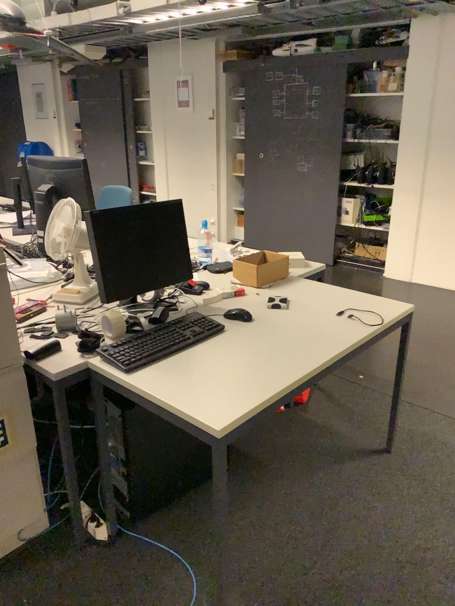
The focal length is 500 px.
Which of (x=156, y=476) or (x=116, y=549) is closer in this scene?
(x=116, y=549)

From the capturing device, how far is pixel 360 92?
4598 mm

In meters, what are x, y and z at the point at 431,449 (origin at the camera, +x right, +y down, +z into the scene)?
(0.95, 0.71, 2.34)

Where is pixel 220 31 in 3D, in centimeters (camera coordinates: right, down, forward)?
(-5, -215, 407)

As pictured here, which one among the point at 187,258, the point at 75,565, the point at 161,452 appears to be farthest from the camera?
the point at 187,258

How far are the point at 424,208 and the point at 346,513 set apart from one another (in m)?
3.15

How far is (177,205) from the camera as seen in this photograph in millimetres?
2168

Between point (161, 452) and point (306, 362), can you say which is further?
point (161, 452)

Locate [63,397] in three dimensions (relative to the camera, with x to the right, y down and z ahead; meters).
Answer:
(-0.75, 0.47, 2.33)

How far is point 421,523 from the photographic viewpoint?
1.93 m

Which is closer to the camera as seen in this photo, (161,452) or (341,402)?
(161,452)

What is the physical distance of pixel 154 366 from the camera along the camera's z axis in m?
1.61

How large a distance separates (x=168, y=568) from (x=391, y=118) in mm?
4138

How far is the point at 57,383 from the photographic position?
5.47 feet

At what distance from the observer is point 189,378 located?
60.6 inches

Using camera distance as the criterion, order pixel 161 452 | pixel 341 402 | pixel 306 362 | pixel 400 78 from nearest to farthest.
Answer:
pixel 306 362
pixel 161 452
pixel 341 402
pixel 400 78

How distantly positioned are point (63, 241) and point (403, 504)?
1788mm

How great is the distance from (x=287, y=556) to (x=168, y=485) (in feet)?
1.76

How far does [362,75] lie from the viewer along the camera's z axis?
4508 mm

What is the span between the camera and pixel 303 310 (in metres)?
2.05

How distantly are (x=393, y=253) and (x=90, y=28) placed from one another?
3188mm

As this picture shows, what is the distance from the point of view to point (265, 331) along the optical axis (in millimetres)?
1862

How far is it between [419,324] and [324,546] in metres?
2.03
